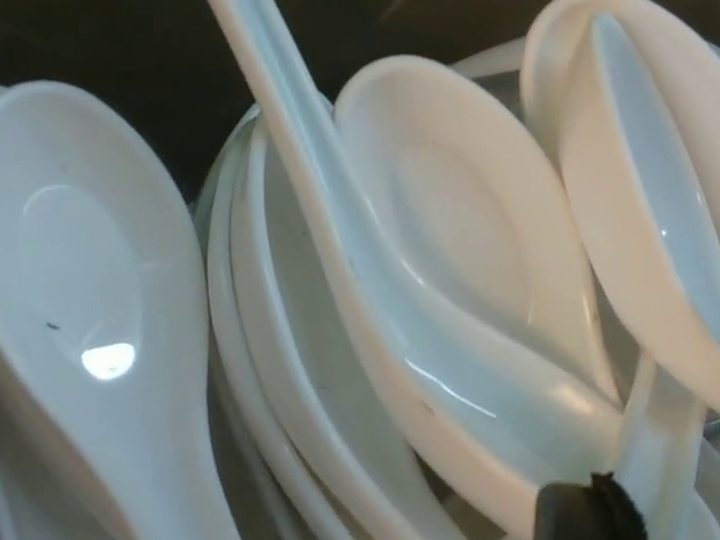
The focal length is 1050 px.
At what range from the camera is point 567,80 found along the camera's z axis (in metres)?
0.200

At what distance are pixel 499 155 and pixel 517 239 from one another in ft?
0.054

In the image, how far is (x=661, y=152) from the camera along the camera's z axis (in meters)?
0.191

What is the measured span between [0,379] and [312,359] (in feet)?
0.176

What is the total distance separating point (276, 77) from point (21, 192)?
5.0 cm

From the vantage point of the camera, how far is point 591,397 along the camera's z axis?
179mm

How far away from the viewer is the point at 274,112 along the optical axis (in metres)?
0.184

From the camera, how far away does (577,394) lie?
17.9cm

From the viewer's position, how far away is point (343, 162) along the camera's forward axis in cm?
18.7

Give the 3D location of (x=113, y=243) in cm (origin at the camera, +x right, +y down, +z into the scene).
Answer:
(-4.6, -0.5, 19.5)

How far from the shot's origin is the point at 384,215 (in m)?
0.190

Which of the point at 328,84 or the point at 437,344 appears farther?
the point at 328,84

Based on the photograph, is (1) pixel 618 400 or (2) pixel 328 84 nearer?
(1) pixel 618 400

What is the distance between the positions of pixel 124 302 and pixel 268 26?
0.056 m

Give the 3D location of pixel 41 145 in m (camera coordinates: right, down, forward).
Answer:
(-0.058, -0.022, 0.192)

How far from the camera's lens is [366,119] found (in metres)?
0.195

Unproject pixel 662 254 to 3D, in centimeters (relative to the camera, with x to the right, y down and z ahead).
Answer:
(5.2, -0.3, 18.0)

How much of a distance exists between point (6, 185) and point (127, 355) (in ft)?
0.122

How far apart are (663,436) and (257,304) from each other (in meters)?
0.072

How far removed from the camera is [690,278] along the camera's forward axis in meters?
0.181
